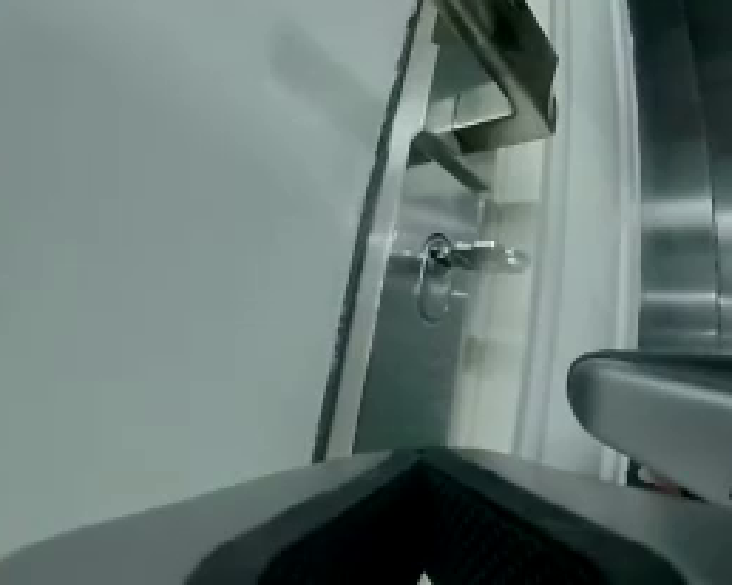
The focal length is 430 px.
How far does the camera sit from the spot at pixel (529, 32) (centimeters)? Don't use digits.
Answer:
twelve centimetres
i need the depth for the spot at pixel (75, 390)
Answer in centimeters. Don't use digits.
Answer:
ten centimetres
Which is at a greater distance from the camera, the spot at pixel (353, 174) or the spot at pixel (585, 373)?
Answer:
the spot at pixel (353, 174)
